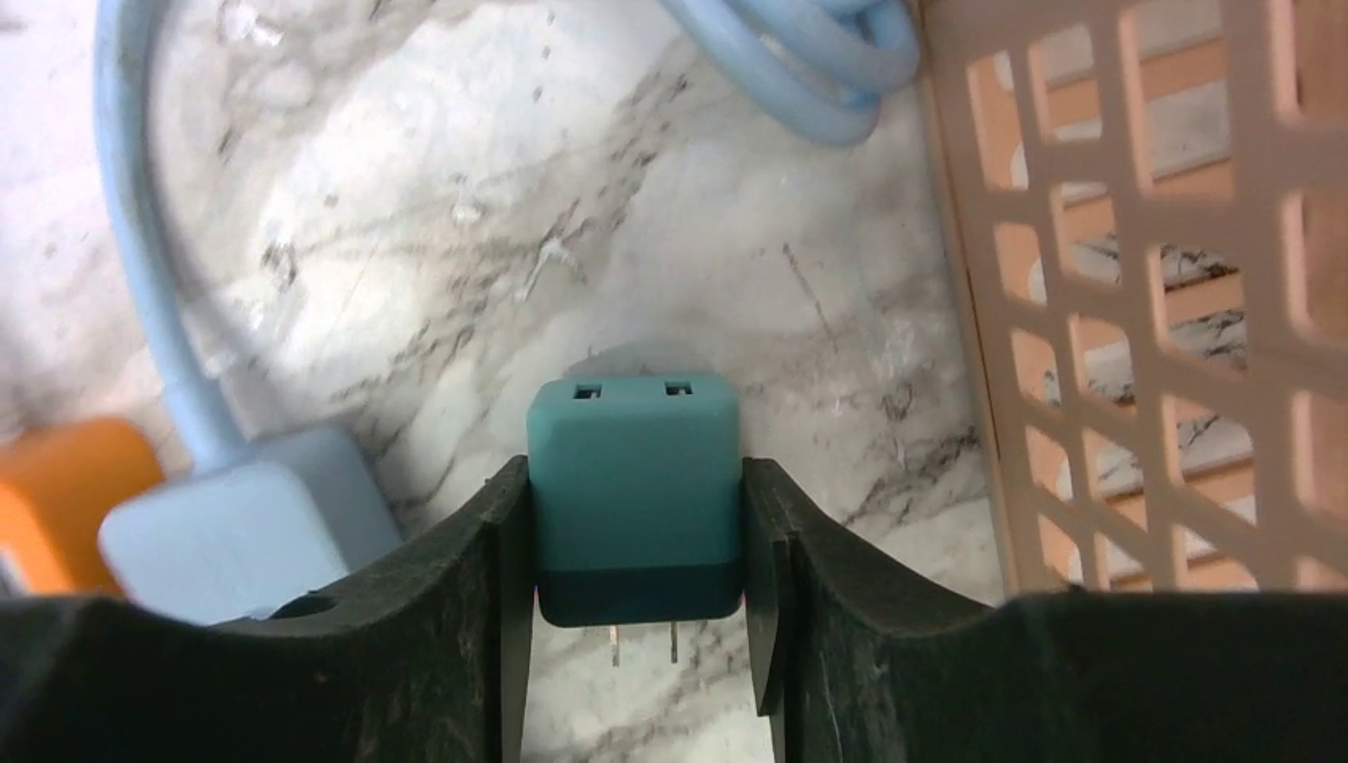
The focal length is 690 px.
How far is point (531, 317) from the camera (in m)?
0.15
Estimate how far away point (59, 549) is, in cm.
13.0
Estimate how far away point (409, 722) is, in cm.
6.6
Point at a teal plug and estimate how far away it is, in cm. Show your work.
Location: (633, 436)
Edge pixels: (631, 378), (641, 622)
Apparent span = √((641 − 631)² + (622 − 378)²) = 244 px
Real span ≈ 4.7 cm
Distance from the camera = focal length × real span / apparent span = 690 × 4.7 / 244 = 13.3 cm
